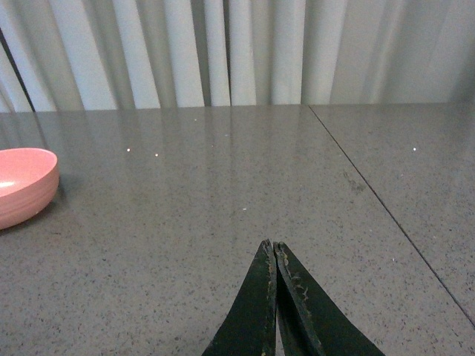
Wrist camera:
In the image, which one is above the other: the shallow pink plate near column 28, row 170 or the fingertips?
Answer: The shallow pink plate near column 28, row 170.
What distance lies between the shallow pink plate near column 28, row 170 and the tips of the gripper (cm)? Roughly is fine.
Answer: Roughly 40 cm.
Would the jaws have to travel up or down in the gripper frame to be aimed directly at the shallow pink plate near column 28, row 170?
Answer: Down.
